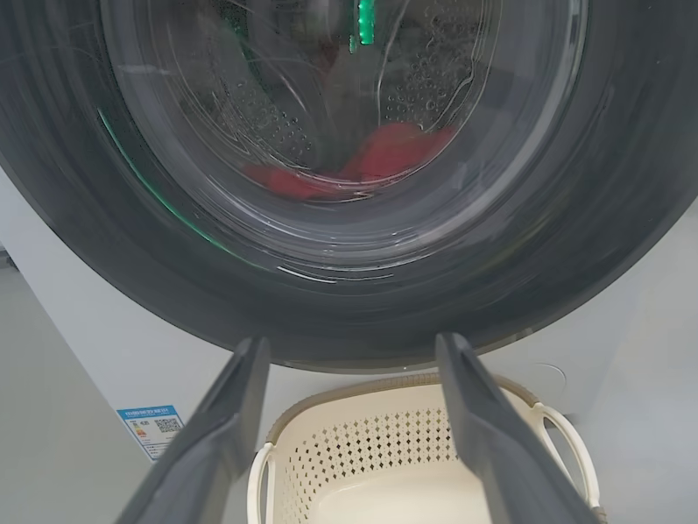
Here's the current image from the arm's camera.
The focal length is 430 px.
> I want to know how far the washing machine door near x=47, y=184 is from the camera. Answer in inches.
10.7
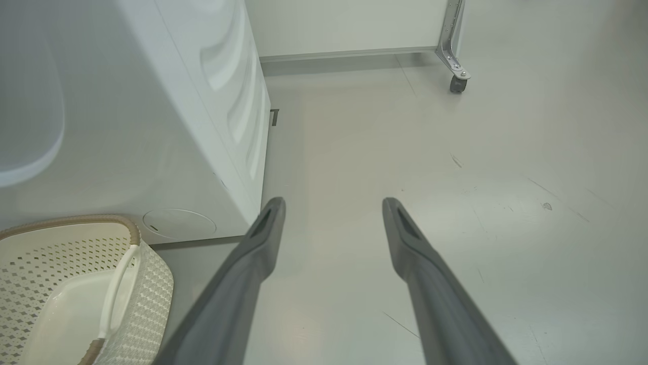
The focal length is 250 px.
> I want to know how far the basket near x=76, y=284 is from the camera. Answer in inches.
15.4
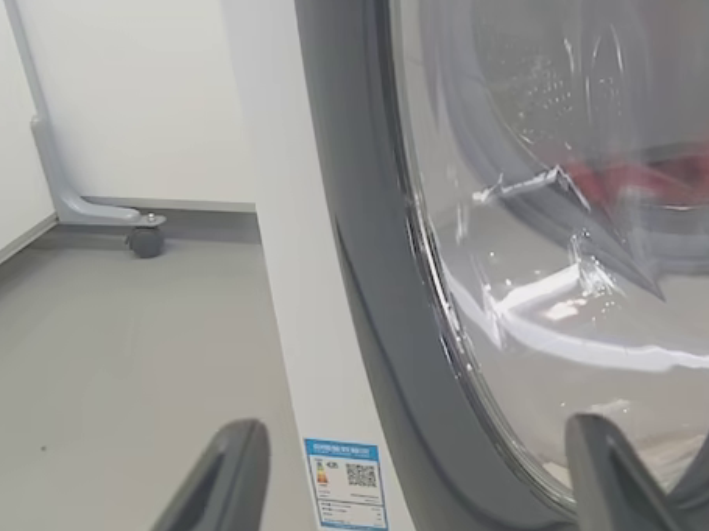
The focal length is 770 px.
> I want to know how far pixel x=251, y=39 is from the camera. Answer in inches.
18.2
